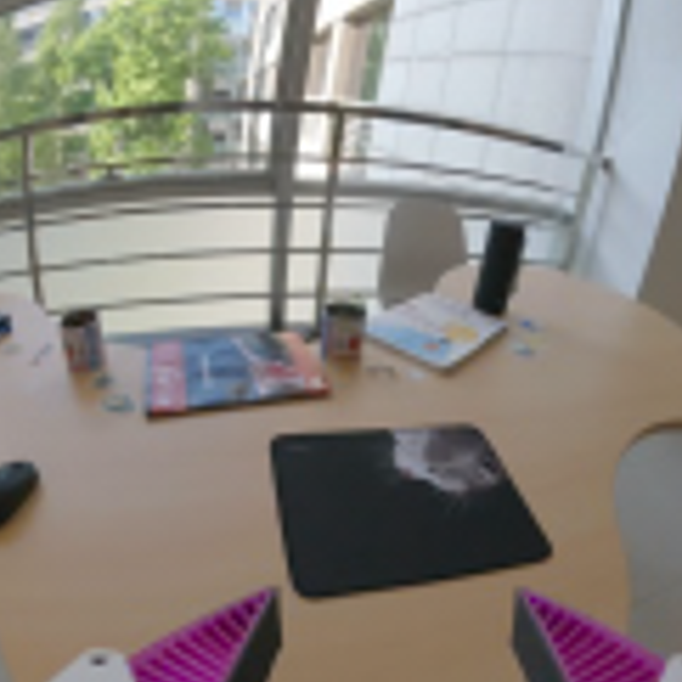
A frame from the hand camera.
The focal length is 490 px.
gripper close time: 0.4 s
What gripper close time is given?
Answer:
The gripper close time is 0.4 s.
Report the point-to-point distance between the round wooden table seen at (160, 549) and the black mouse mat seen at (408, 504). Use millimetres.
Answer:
Approx. 285 millimeters
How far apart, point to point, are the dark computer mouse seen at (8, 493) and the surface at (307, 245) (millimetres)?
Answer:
Approx. 1806 millimeters
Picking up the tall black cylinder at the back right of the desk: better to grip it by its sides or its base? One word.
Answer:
Sides
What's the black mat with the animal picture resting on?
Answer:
It's resting on the wooden desk.
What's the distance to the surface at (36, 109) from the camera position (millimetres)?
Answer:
Approx. 1575 millimeters
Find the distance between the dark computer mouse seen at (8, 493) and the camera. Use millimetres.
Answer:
Approx. 461 millimeters
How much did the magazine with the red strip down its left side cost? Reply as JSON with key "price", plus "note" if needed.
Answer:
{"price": null, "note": "can't tell from the photo"}
